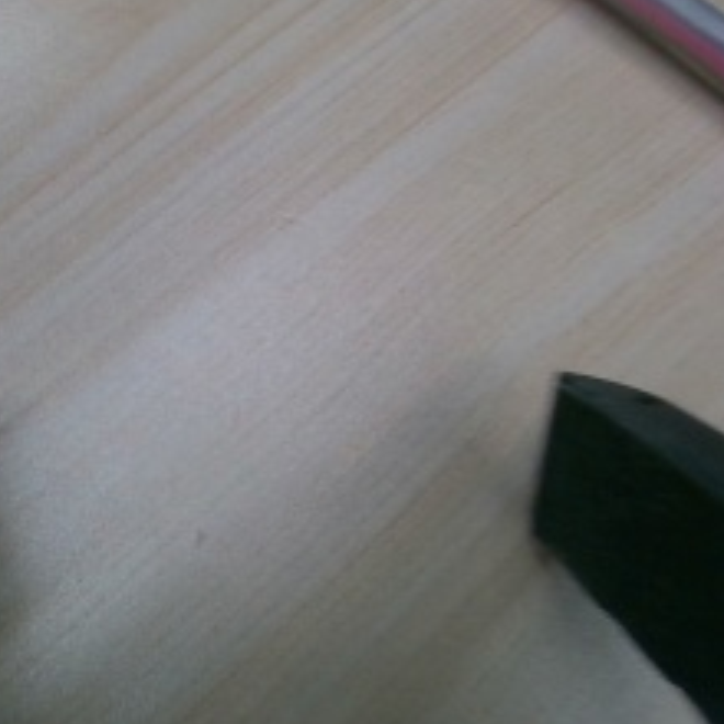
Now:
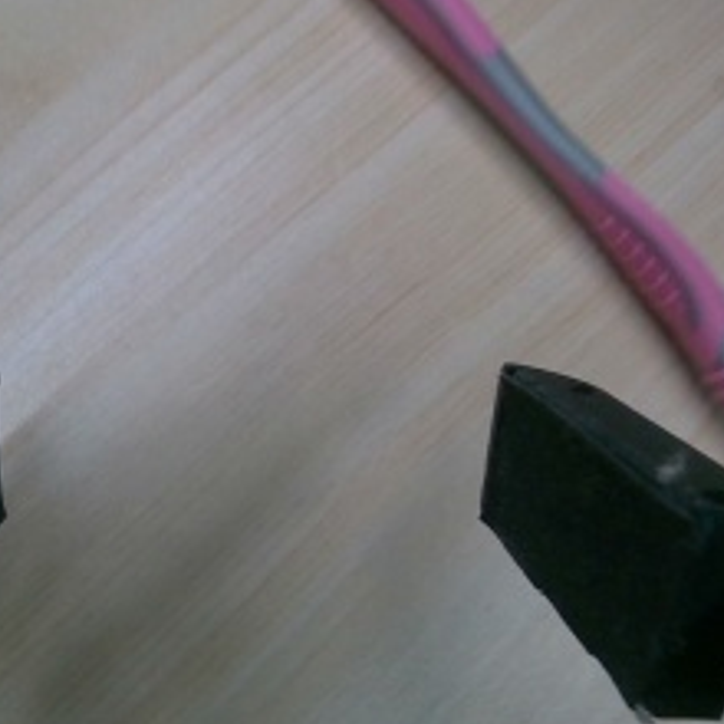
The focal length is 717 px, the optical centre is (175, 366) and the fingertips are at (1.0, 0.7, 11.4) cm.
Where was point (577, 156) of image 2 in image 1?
out of view
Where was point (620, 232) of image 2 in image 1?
out of view
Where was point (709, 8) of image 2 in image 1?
out of view
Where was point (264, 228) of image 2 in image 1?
[385, 134]
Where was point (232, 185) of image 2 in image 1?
[347, 94]
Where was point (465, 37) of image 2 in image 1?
out of view
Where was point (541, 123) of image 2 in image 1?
[692, 10]
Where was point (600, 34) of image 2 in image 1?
out of view
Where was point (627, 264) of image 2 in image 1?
out of view
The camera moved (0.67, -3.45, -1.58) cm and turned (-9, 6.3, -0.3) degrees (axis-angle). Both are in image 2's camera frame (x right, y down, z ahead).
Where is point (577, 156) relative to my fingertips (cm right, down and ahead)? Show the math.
Match in image 1: out of view, so can't triangulate
Depth ≈ 13.9 cm
Right of the camera = (x − centre x) × depth / focal length = (577 − 175) × 13.9 / 717 = 7.8 cm
Down from the camera = (y − centre y) × depth / focal length = (156 − 366) × 13.9 / 717 = -4.1 cm
From the fingertips = (right, down, depth) − fingertips = (7.8, -4.1, 13.9) − (1.0, 0.7, 11.4) = (6.8, -4.8, 2.5) cm
If I closed now, would that point be between the fingertips? no
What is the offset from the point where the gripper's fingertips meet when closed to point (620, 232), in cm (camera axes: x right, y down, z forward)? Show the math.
Match in image 1: out of view, so can't triangulate
Depth ≈ 13.7 cm
Right of the camera = (x − centre x) × depth / focal length = (620 − 175) × 13.7 / 717 = 8.5 cm
Down from the camera = (y − centre y) × depth / focal length = (232 − 366) × 13.7 / 717 = -2.6 cm
From the fingertips = (right, down, depth) − fingertips = (8.5, -2.6, 13.7) − (1.0, 0.7, 11.4) = (7.5, -3.3, 2.3) cm
If I closed now, would that point be between the fingertips? no
